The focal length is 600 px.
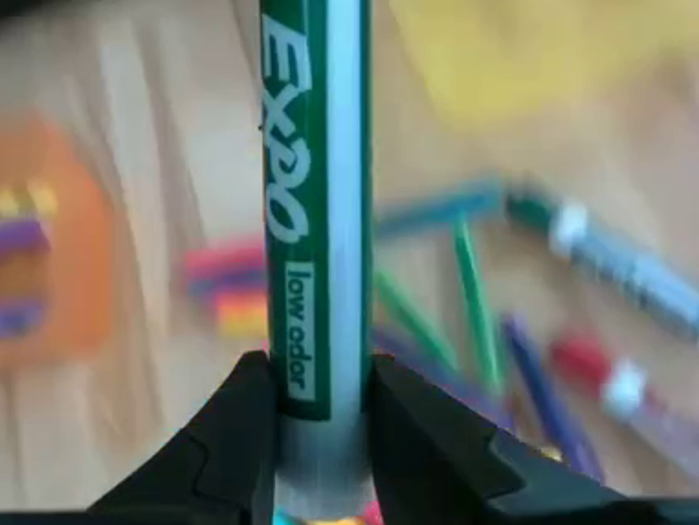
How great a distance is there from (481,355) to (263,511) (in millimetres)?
241

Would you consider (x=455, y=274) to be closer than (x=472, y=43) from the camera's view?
Yes

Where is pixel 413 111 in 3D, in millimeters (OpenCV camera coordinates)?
(35, -87, 356)

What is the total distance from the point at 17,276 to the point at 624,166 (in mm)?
350

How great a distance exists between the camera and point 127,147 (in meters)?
0.375

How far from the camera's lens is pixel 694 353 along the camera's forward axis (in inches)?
11.33

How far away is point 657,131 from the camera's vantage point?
331mm

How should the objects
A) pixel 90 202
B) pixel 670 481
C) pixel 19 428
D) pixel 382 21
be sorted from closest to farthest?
pixel 670 481 → pixel 19 428 → pixel 90 202 → pixel 382 21

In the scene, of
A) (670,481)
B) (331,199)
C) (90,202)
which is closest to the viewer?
(331,199)

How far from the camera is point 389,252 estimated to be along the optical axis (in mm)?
324

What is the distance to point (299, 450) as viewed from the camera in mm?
96

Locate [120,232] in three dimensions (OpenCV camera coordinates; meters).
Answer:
(-0.141, -0.019, 0.351)

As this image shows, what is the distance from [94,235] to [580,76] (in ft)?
0.961

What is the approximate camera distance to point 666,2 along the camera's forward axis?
35.8cm

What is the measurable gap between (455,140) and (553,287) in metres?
0.097

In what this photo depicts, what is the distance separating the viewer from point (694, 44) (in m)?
0.347

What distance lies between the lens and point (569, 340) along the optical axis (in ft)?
0.961

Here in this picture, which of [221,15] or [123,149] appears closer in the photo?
[123,149]

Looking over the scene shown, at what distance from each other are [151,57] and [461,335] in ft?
0.909

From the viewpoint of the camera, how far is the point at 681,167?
322mm

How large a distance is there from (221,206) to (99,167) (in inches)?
3.65

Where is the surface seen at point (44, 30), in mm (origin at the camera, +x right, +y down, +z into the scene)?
(-227, -174, 423)

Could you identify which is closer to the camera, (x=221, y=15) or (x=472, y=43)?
(x=472, y=43)
